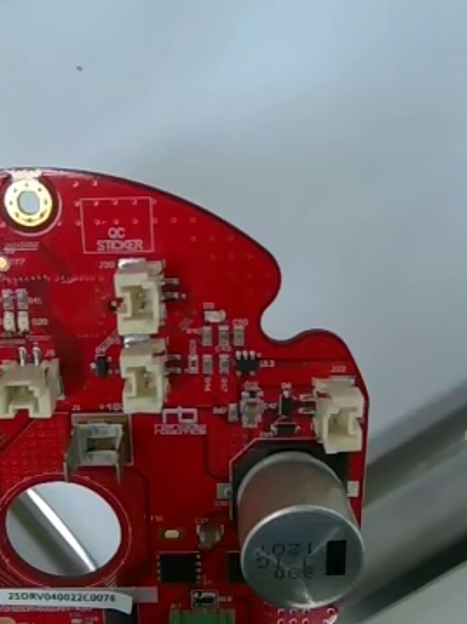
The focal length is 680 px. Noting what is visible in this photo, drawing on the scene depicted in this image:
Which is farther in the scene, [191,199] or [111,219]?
[191,199]

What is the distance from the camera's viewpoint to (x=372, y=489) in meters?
0.20

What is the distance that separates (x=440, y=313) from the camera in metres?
0.20

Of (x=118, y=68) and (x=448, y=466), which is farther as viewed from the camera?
(x=448, y=466)

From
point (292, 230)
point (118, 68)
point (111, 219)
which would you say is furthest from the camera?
point (292, 230)

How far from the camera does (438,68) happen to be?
0.17 metres

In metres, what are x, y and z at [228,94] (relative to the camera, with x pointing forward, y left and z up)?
(0.167, 0.001, 0.052)

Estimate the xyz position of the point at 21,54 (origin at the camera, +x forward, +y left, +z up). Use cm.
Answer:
(15.5, 4.8, 5.8)

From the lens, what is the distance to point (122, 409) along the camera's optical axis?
102 mm

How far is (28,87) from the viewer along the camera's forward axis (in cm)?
15.8

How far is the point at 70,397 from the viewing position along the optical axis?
102mm

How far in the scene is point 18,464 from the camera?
0.10 m

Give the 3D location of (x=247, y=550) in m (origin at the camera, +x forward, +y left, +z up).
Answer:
(0.092, -0.002, -0.033)

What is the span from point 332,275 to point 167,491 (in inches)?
3.77

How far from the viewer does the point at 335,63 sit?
169mm

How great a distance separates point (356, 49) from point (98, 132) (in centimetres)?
6.6

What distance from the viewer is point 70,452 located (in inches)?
3.93

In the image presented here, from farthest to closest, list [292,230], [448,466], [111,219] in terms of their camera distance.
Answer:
1. [448,466]
2. [292,230]
3. [111,219]

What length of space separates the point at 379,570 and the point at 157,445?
11.5 cm

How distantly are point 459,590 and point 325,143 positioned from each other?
0.16 metres

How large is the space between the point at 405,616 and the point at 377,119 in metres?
0.17

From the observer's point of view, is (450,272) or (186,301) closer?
(186,301)

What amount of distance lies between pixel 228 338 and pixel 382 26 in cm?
10.6
